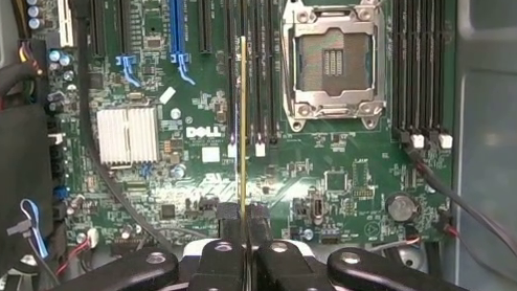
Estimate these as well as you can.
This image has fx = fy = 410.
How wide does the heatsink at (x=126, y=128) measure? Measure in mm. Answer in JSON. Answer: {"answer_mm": 45}
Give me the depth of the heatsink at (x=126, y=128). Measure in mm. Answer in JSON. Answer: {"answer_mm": 315}
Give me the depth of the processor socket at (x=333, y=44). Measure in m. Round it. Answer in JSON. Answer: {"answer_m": 0.31}
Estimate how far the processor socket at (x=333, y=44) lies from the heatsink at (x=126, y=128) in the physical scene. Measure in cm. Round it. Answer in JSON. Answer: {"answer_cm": 17}
